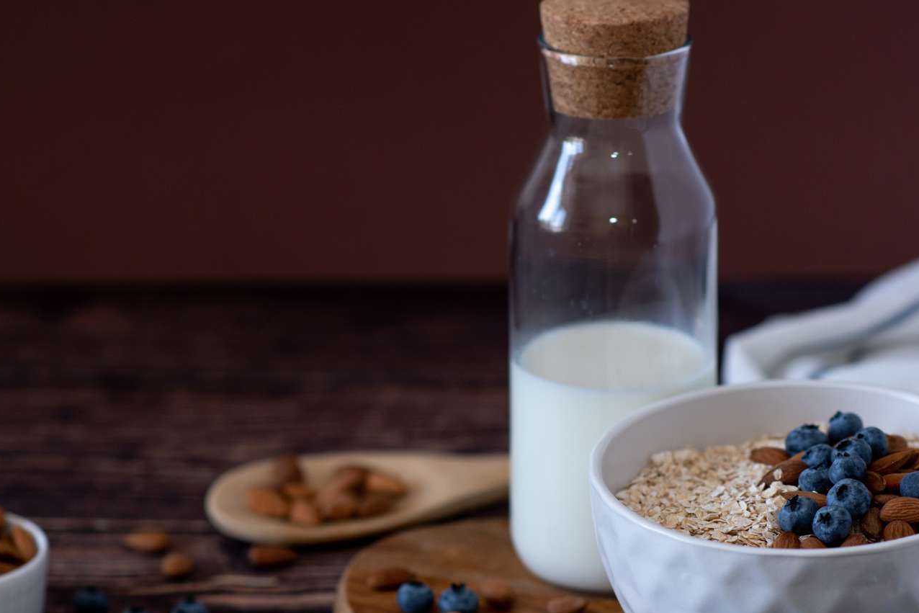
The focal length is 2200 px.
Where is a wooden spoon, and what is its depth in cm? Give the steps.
Position in the image: (411, 508)
Edges: (207, 511), (506, 477)
Size in the image = √((506 − 207)² + (511 − 477)²) = 301 px
Actual size ≈ 13.2 cm
Depth = focal length × actual size ÷ size in the image = 2200 × 13.2 ÷ 301 = 96.5 cm
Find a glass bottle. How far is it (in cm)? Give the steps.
Position in the image: (601, 291)
Edges: (554, 580), (636, 57)
Size in the image = √((636 − 554)² + (580 − 57)²) = 529 px
Actual size ≈ 20.4 cm
Depth = focal length × actual size ÷ size in the image = 2200 × 20.4 ÷ 529 = 84.8 cm
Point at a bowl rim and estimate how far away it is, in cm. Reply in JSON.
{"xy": [872, 547], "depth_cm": 70.8}
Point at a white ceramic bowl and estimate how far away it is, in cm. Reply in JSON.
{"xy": [799, 589], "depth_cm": 71.2}
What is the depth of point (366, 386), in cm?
113.0
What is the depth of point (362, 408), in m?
1.099
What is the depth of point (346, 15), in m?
1.275
